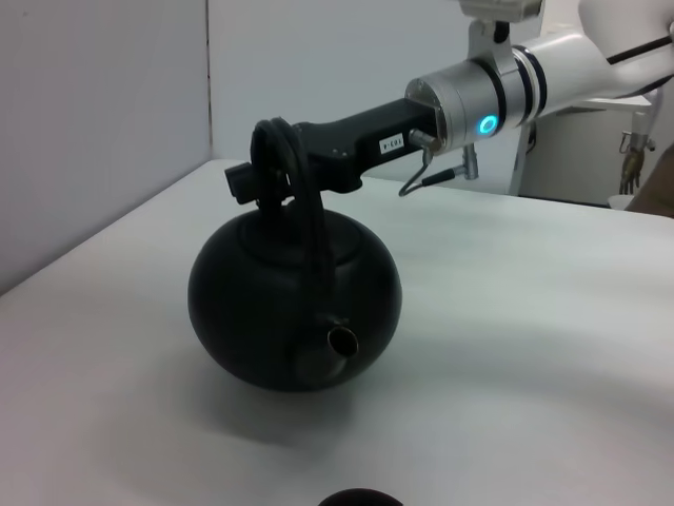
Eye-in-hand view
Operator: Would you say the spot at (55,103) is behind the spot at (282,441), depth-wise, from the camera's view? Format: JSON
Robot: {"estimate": true}
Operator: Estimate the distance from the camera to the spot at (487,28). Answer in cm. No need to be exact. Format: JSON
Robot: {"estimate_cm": 40}
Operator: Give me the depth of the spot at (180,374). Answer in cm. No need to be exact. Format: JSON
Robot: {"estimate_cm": 43}
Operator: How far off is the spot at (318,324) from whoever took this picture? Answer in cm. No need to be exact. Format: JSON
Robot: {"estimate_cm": 34}
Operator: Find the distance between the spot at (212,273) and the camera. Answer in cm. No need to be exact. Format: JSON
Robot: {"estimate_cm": 36}
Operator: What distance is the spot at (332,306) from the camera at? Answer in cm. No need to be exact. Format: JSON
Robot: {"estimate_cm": 34}
